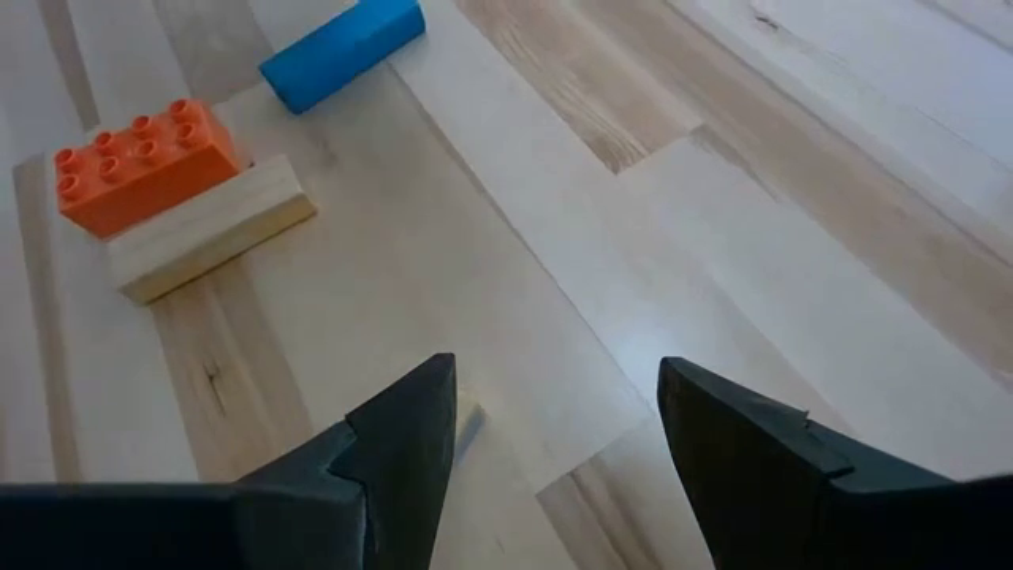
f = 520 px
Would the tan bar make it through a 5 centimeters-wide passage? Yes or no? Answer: yes
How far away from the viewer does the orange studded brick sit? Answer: roughly 20.0 centimeters
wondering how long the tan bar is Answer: roughly 7.6 centimeters
